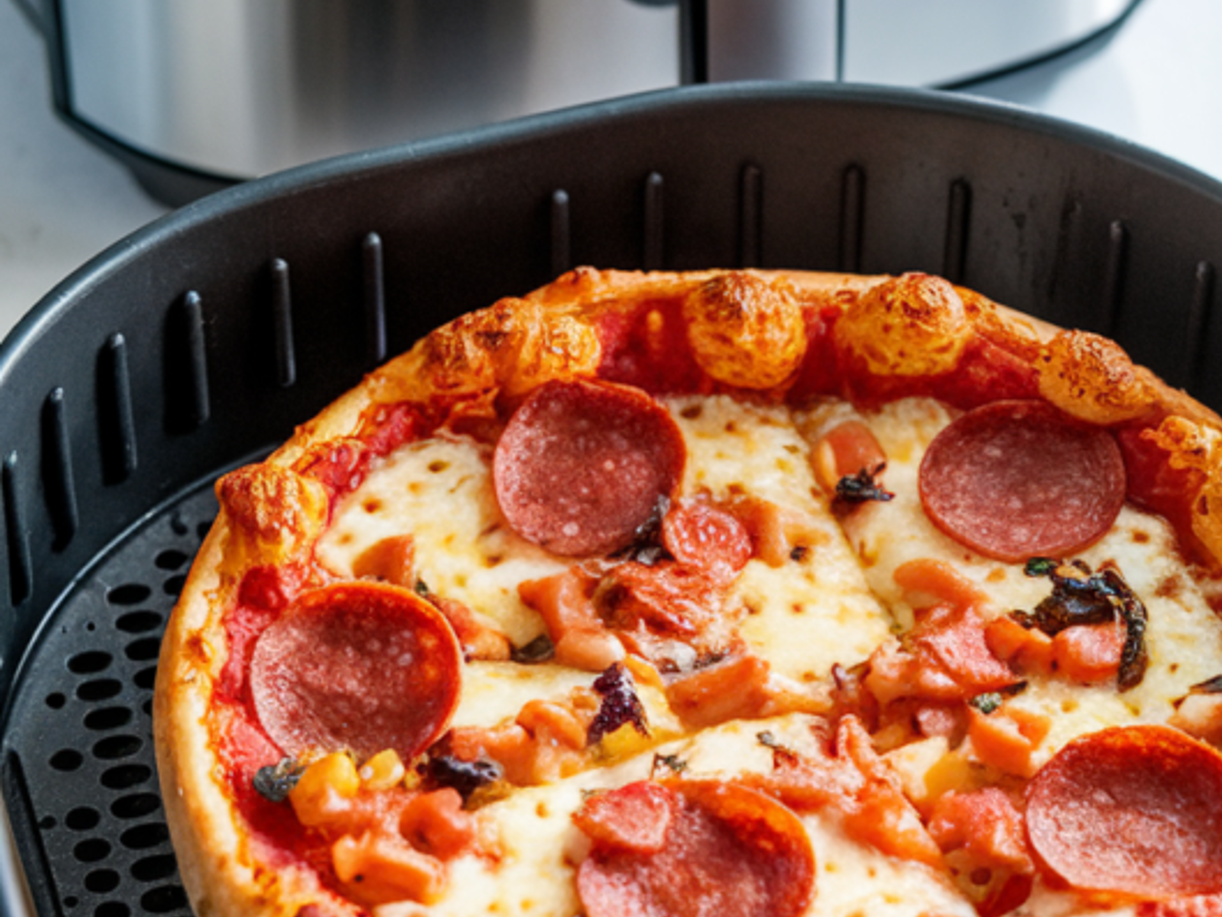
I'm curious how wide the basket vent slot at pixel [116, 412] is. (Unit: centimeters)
0.6
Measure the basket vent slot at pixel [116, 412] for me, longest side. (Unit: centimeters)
2.8
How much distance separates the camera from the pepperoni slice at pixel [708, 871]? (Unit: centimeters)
61.6
